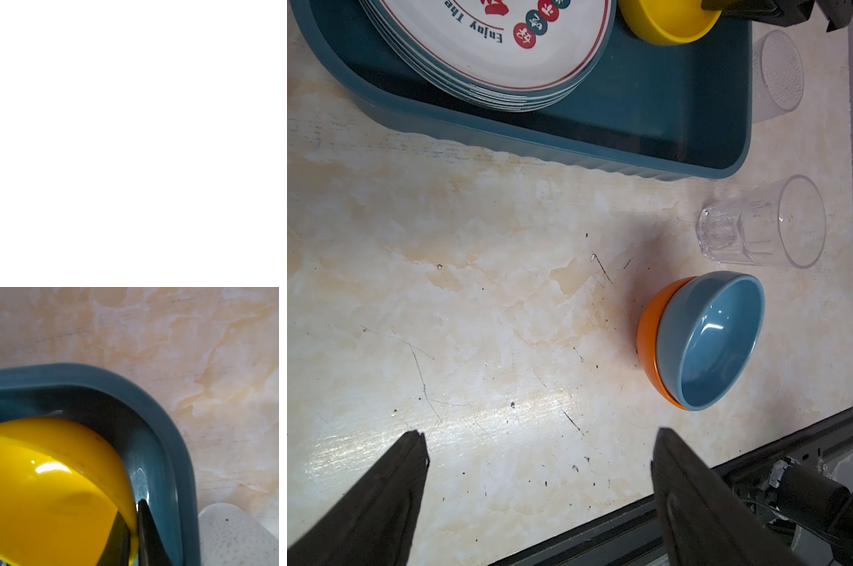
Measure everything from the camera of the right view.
Looking through the camera, the orange bowl at column 648, row 338 is about 0.27 m away.
Centering the tool tip on the orange bowl at column 648, row 338 calls for a sideways translation of 0.10 m right.
